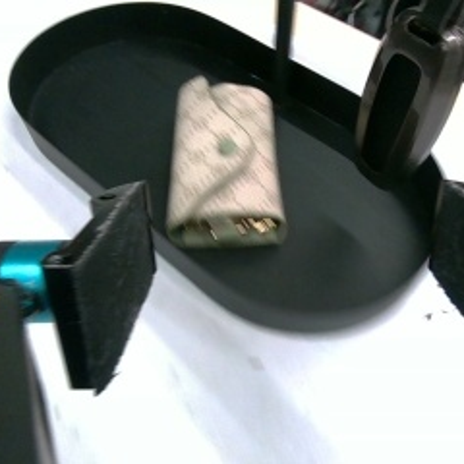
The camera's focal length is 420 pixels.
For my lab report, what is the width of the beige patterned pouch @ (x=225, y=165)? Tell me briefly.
About 57 millimeters across.
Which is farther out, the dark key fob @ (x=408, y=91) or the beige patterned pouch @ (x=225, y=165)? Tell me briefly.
It would be the beige patterned pouch.
